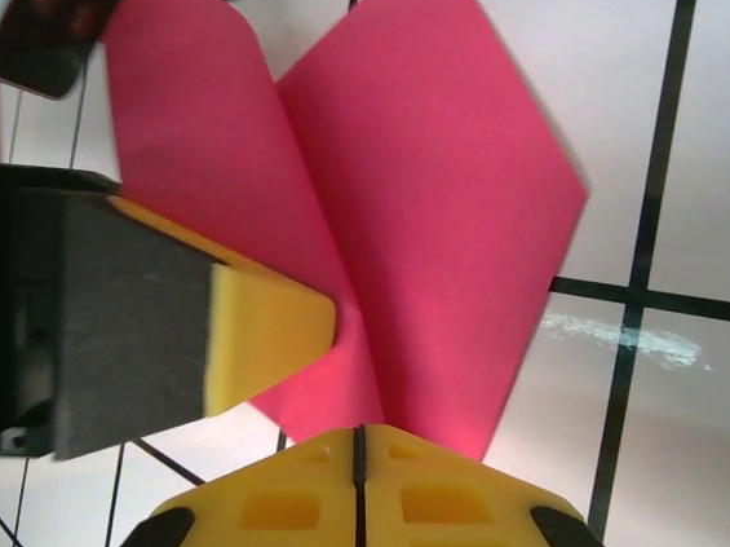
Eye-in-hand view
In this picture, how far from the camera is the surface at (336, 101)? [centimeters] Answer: ~17.2 cm
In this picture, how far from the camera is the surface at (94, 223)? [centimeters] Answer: ~10.4 cm
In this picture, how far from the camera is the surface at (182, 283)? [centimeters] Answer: ~10.7 cm
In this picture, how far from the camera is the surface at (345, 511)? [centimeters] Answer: ~6.3 cm
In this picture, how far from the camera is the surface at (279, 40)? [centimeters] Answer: ~19.3 cm
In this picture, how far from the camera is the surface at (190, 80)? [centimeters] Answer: ~13.6 cm
